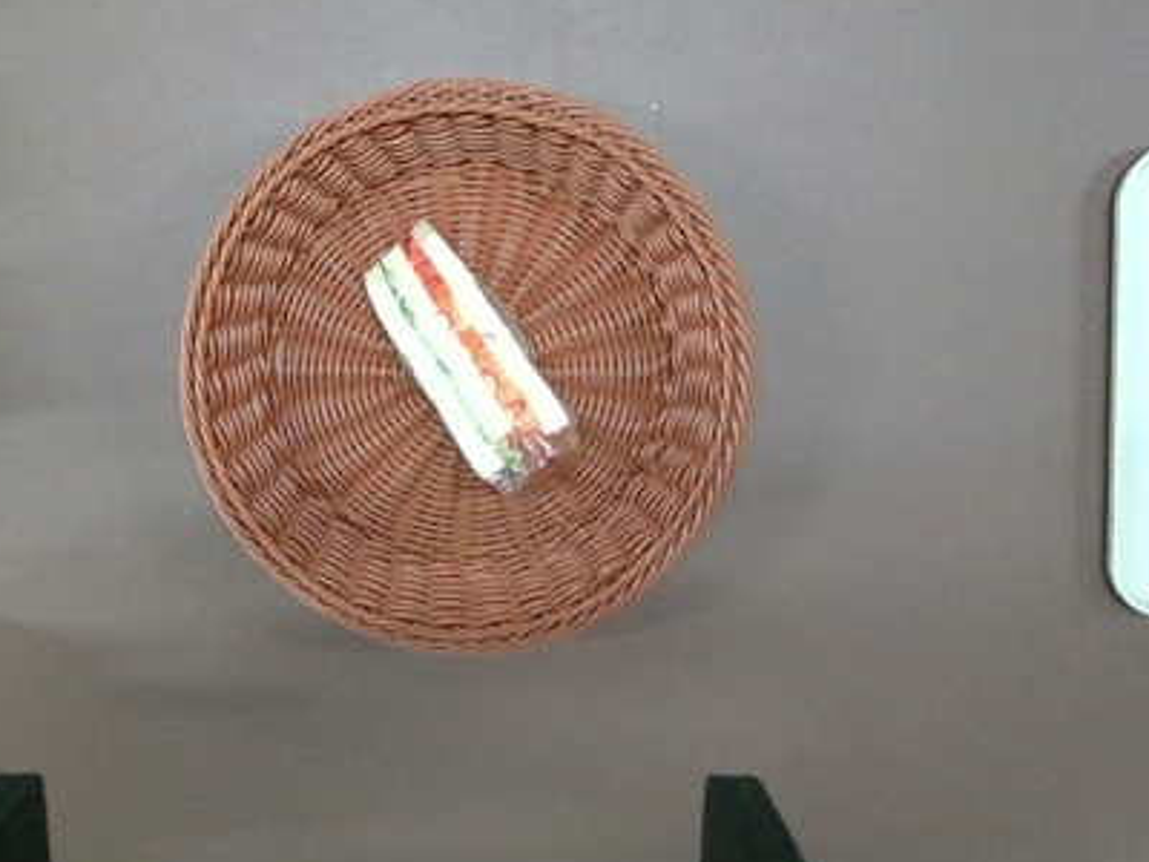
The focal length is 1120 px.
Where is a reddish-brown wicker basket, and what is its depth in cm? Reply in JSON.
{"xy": [334, 472], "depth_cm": 62.5}
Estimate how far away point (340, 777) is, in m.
0.669
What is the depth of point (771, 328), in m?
0.620
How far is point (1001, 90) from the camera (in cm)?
59.6
